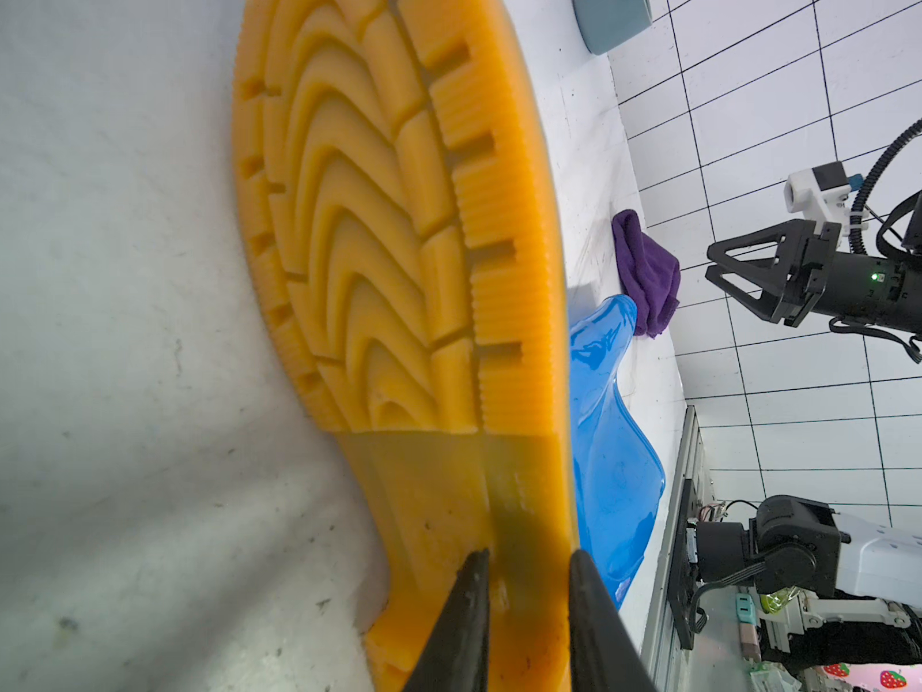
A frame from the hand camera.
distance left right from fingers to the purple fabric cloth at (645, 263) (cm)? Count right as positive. +14.7
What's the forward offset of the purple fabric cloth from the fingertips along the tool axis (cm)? 35.7
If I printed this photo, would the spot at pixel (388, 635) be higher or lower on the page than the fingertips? lower
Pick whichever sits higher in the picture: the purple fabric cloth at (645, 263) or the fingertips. the purple fabric cloth at (645, 263)
